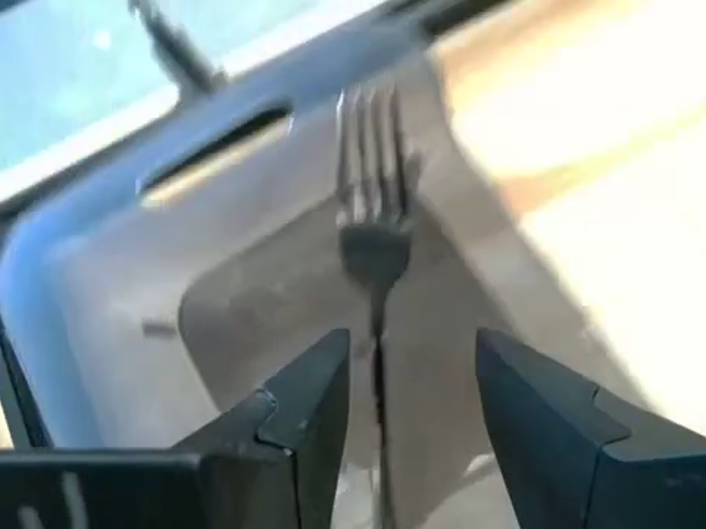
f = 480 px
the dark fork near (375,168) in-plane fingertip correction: Left: 1.0 cm, up: 2.4 cm.
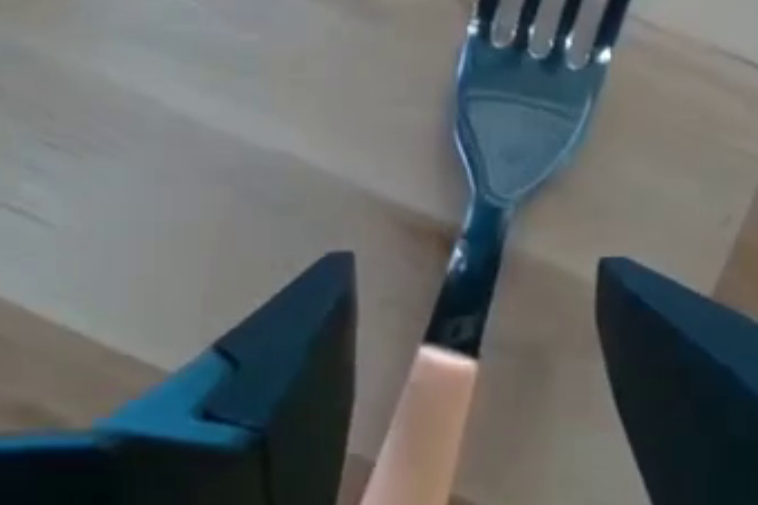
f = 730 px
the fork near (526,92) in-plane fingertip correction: Right: 0.6 cm, up: 2.3 cm.
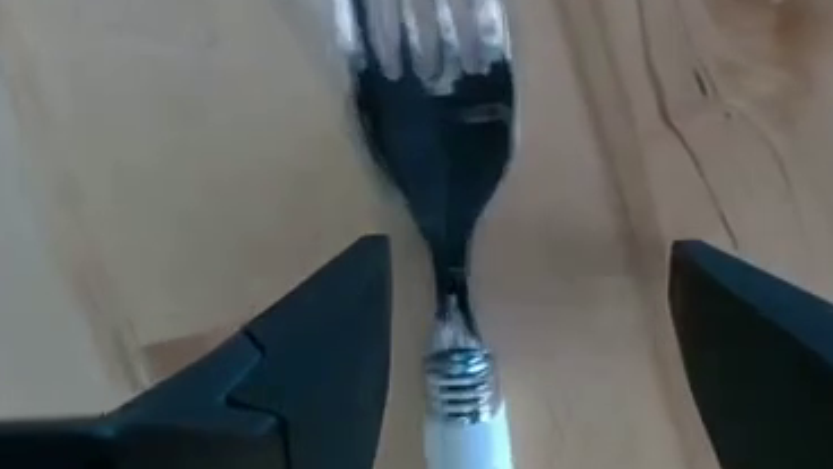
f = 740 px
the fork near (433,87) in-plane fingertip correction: Left: 1.7 cm, up: 2.5 cm.
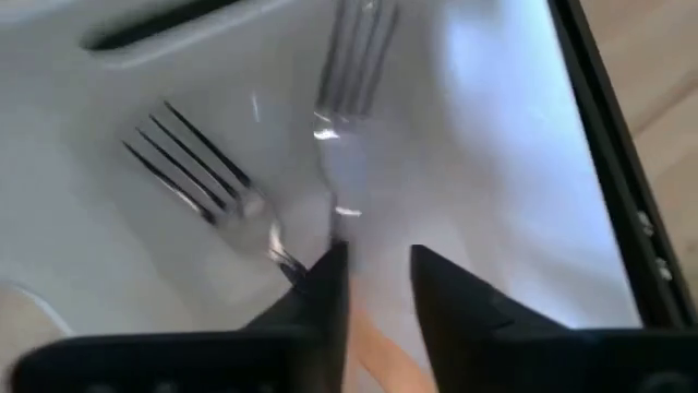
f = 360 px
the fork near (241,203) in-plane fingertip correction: Left: 5.5 cm, up: 0.4 cm.
